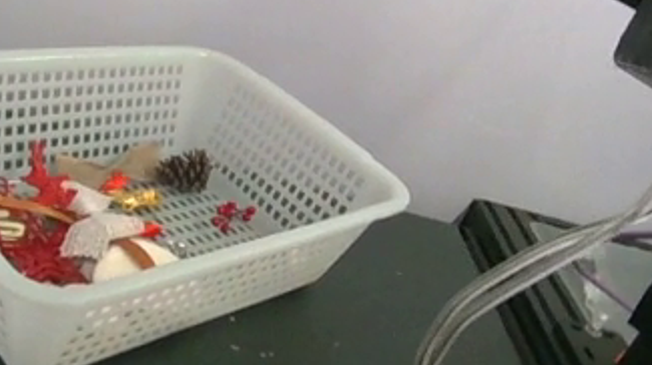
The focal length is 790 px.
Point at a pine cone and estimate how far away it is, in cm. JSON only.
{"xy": [183, 173], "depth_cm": 69.5}
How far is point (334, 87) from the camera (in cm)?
83.0
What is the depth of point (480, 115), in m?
0.858
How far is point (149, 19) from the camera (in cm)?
78.2
